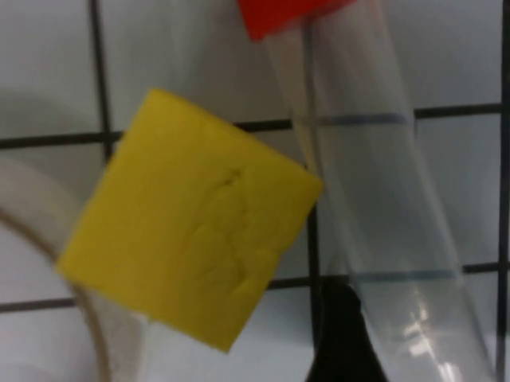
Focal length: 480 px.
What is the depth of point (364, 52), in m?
0.116
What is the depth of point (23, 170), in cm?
11.6
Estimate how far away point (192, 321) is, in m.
0.088
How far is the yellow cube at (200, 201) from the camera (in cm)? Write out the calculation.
Real size ≈ 3.7 cm
Edge pixels: (141, 313), (239, 130)
Apparent size = sqrt((239 - 141)^2 + (313 - 130)^2) = 208 px
Depth = focal length * real size / apparent size = 480 * 3.7 / 208 = 8.5 cm
